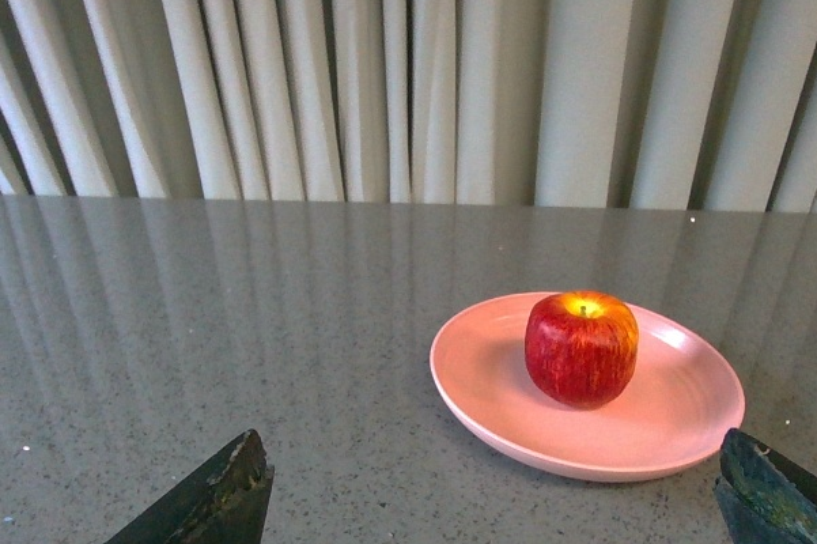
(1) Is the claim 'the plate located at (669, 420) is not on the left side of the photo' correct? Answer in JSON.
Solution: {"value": "yes"}
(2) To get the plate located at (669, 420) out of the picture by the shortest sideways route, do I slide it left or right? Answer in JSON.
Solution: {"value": "right"}
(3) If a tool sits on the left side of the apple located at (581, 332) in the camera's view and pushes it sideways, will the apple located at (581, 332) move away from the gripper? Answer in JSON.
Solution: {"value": "yes"}
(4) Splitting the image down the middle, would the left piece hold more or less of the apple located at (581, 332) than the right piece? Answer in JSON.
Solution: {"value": "less"}
